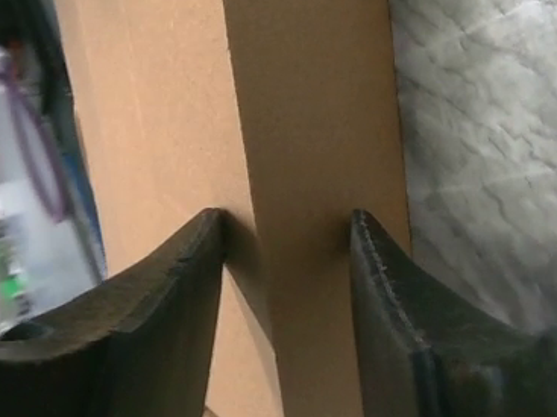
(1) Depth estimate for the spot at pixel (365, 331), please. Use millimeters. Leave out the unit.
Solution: 103
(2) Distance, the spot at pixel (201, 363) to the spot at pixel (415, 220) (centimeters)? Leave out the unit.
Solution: 7.4
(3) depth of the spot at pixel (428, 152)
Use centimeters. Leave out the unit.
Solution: 15.1
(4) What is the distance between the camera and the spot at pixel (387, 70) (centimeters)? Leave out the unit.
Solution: 14.9
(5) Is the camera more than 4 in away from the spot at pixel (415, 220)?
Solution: yes
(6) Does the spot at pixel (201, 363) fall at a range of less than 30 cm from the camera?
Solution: yes
